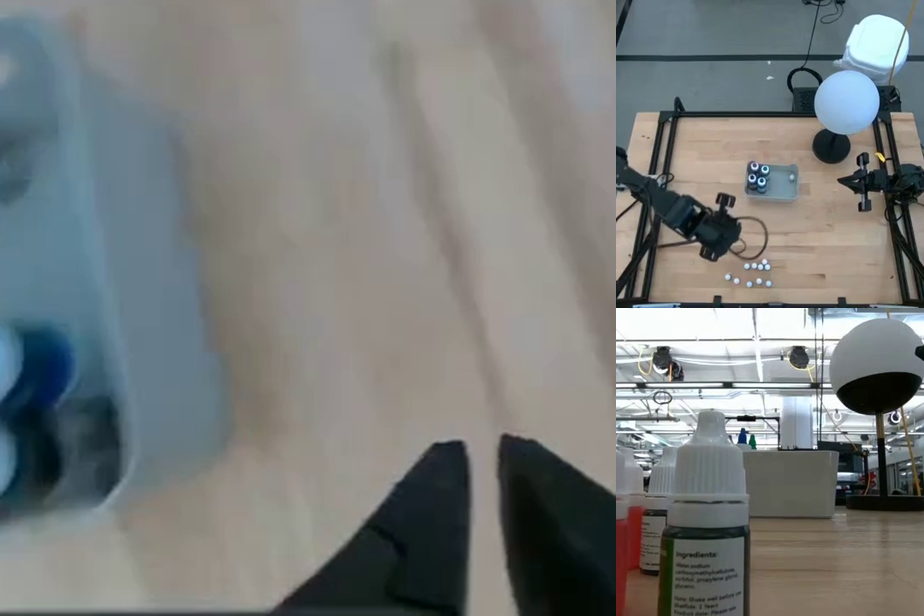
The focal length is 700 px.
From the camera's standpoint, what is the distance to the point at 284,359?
322mm

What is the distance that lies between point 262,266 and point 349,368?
0.207 feet

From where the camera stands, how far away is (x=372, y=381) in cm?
30.4

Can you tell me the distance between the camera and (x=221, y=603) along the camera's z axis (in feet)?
1.06

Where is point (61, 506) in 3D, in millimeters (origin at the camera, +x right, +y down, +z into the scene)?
(-91, 74, 273)

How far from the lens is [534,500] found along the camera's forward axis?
0.260 ft

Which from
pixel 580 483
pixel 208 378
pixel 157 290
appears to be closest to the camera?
pixel 580 483

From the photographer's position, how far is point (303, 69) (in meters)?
0.33

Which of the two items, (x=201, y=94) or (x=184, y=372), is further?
(x=201, y=94)

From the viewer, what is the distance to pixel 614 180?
0.27m

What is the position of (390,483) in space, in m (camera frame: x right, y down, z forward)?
(0.036, 0.075, 0.297)

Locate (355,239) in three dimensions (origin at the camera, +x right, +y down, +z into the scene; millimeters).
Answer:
(22, -31, 314)

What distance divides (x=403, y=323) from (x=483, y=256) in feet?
0.15

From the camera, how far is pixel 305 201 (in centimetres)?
32.5

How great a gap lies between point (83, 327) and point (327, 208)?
137 millimetres

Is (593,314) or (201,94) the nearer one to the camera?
(593,314)

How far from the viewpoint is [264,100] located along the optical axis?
0.34m

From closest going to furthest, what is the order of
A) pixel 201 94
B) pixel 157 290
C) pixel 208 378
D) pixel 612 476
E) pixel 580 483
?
pixel 580 483
pixel 612 476
pixel 157 290
pixel 208 378
pixel 201 94

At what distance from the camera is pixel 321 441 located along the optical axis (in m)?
0.31

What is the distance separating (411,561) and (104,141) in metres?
0.26

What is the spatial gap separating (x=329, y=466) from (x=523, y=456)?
0.22 metres

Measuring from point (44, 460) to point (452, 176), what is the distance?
19.8 centimetres
